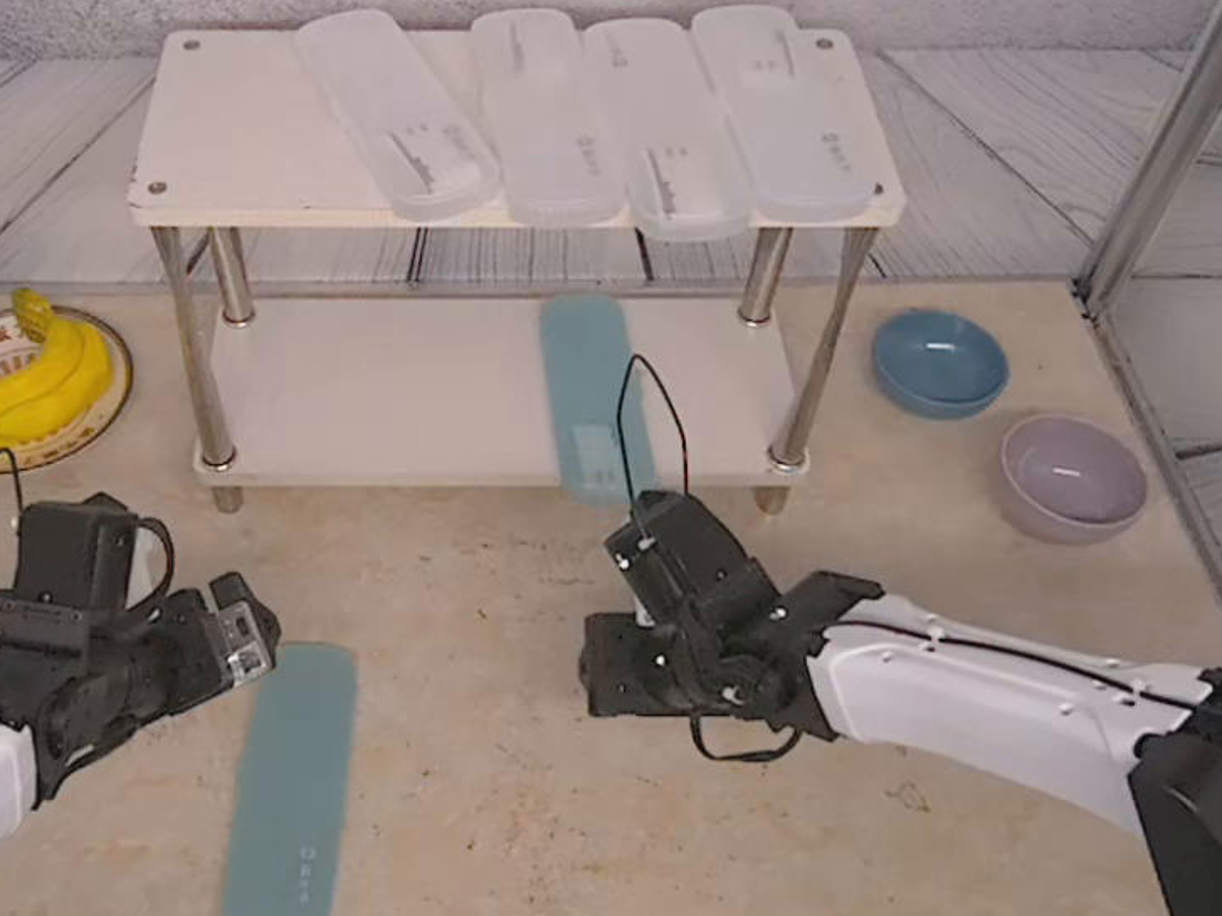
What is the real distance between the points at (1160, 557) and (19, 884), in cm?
92.8
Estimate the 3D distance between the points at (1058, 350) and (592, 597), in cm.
53.0
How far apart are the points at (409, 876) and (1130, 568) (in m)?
0.638
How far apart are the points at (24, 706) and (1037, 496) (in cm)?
79.5
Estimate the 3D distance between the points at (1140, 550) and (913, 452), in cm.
19.0
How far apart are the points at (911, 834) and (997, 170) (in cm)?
61.6
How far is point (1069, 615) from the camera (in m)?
1.002
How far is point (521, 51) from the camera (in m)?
0.889
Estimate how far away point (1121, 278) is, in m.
1.232
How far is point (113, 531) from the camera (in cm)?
69.0
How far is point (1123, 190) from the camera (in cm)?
118.2
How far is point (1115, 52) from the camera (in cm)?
108.4
